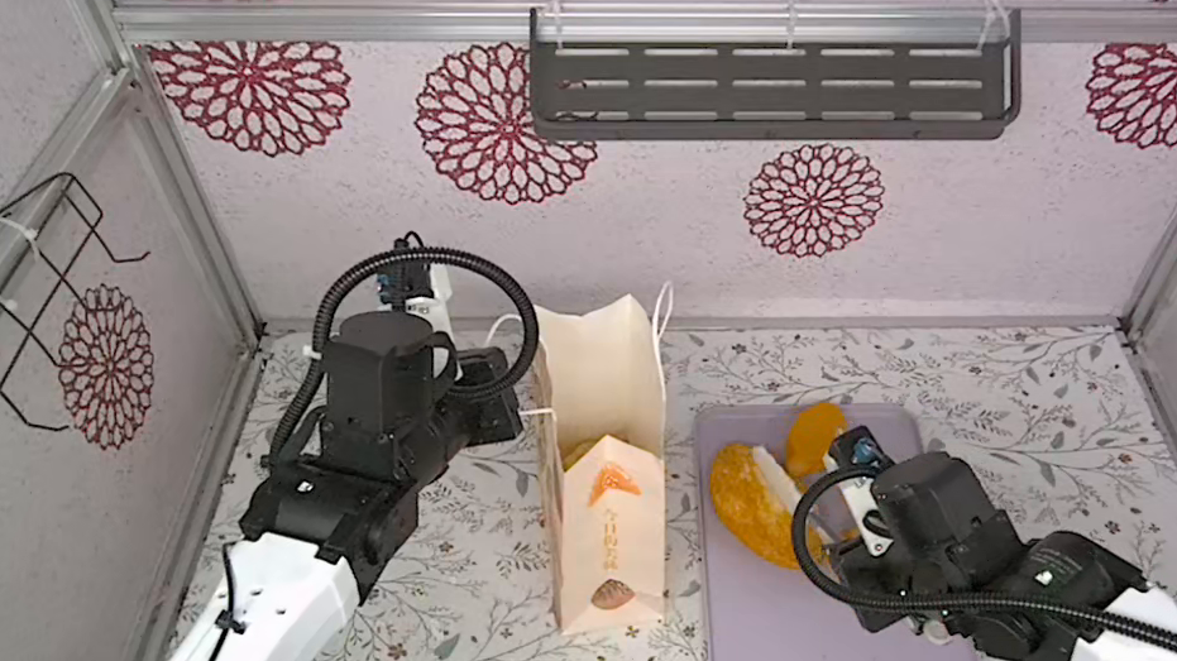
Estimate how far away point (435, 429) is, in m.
0.641
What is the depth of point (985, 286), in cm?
126.1
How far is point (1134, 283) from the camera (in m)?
1.247
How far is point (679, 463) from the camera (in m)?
1.104
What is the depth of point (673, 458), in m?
1.106
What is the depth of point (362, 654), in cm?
94.7
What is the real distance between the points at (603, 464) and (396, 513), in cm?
27.2
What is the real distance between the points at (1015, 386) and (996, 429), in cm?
8.0
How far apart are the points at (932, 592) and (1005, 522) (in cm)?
6.9
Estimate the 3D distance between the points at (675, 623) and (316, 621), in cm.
51.0
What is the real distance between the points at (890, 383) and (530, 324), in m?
0.690
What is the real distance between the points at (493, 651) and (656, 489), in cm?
28.6
